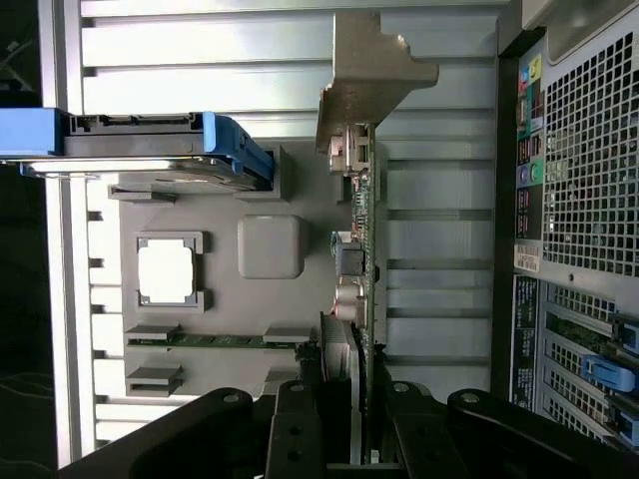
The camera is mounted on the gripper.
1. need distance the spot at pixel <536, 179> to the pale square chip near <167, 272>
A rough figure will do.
28 centimetres
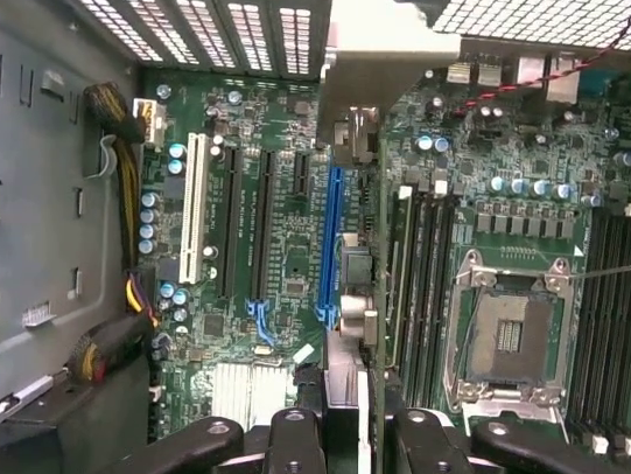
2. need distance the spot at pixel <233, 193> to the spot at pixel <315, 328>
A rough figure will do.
9 centimetres
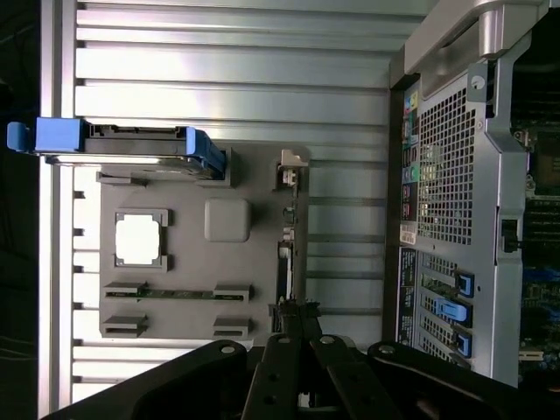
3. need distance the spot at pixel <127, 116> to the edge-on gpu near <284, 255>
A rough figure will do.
23 centimetres
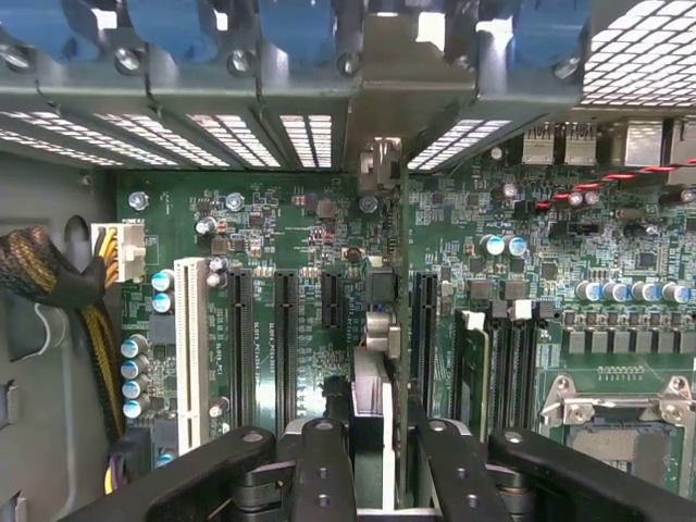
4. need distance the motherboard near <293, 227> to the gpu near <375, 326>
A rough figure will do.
7 centimetres
